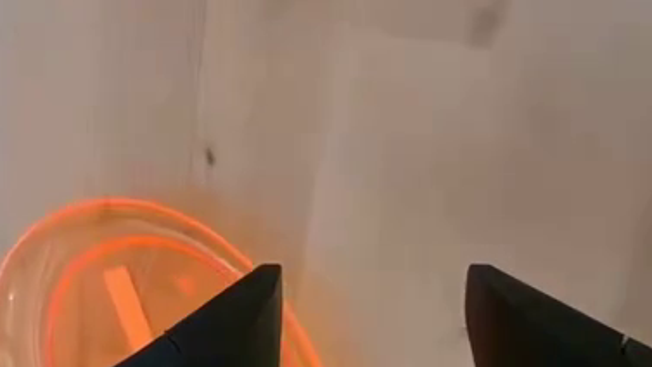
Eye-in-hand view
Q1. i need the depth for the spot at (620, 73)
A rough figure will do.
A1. 6 inches

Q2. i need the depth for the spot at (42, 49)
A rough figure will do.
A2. 8 inches

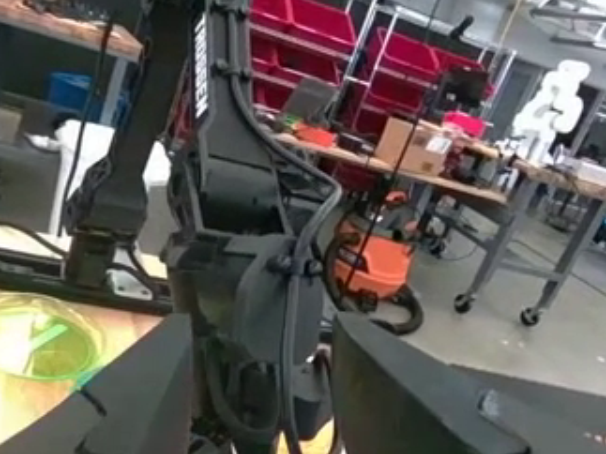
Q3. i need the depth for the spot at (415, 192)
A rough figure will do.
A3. 144 inches

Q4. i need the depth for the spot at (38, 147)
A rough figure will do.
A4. 112 inches

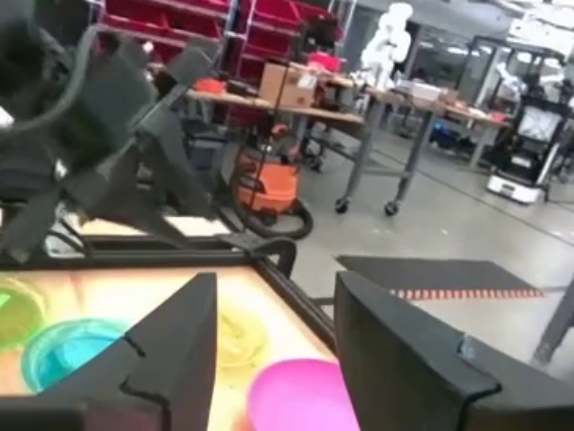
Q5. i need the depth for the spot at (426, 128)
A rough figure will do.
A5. 158 inches

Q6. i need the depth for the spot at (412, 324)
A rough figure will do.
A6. 3 inches

